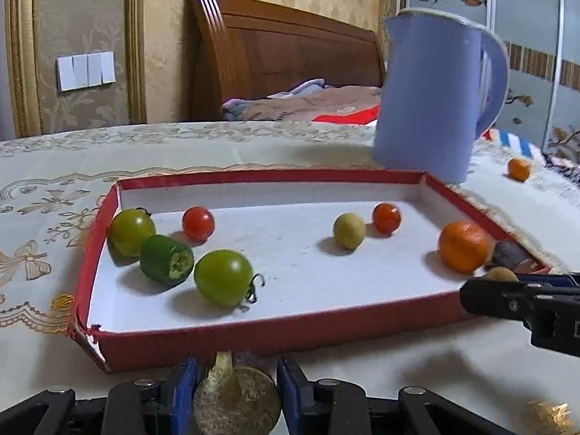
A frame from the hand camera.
Does moving the yellowish round fruit at pixel (349, 229) a short way to the left in the image take it farther from the green tomato at pixel (130, 226)? Return JSON. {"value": "no"}
If something is placed just left of the red cherry tomato at pixel (197, 222) in the picture, is it on the side of the red cherry tomato at pixel (197, 222) that faces the yellowish round fruit at pixel (349, 229)? Return JSON. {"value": "no"}
